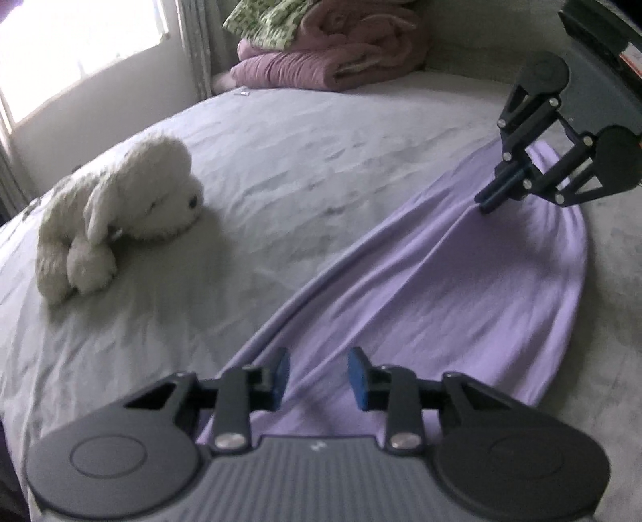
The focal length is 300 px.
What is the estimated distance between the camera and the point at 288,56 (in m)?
0.736

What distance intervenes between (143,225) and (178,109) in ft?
6.552

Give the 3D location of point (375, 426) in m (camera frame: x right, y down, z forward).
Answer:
(0.031, 0.077, 0.148)

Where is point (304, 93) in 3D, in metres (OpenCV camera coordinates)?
(-0.038, -0.549, 0.744)

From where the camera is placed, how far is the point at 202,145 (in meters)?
0.560

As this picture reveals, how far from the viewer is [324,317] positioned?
0.205 metres

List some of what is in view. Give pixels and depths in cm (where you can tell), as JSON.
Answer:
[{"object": "white plush dog", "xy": [120, 209], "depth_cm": 26.7}, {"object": "grey bed", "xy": [321, 152], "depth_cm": 40.7}, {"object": "light purple garment", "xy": [441, 281], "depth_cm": 21.0}, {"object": "window", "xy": [60, 48]}]

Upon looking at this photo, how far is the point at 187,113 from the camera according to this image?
963 millimetres

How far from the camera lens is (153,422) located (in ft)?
0.200

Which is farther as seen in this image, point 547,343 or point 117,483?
point 547,343

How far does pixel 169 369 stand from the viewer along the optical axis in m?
0.198

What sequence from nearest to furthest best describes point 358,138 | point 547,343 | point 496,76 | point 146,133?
1. point 547,343
2. point 358,138
3. point 496,76
4. point 146,133

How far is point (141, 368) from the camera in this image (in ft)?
0.658

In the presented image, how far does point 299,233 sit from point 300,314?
0.100 m

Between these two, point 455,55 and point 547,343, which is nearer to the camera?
point 547,343

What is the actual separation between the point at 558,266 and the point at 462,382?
20.3cm

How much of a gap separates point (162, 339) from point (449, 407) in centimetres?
21.6

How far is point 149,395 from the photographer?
7.5cm
